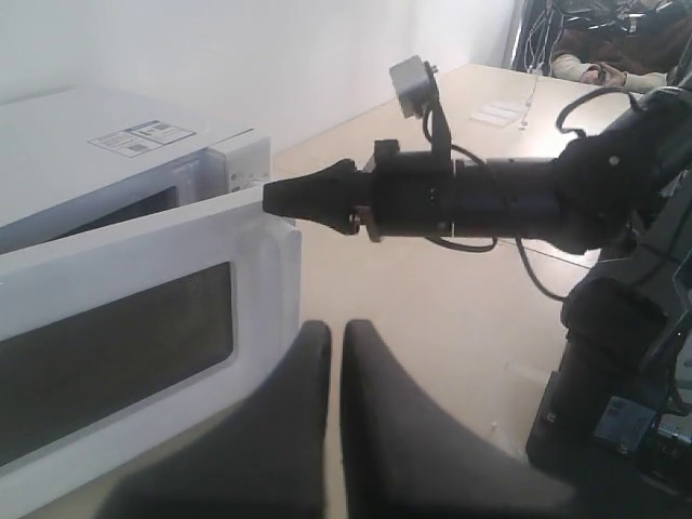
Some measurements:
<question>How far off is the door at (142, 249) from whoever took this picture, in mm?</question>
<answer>Roughly 415 mm.</answer>
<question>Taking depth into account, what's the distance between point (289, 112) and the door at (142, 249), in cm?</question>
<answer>Roughly 78.4 cm.</answer>
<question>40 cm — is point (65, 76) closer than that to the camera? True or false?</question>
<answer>False.</answer>
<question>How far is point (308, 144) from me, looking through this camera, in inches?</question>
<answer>Roughly 49.4 in.</answer>
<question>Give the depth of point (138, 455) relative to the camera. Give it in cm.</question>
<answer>Roughly 53.3 cm.</answer>
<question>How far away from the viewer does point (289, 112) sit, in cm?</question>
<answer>Roughly 114.9 cm.</answer>
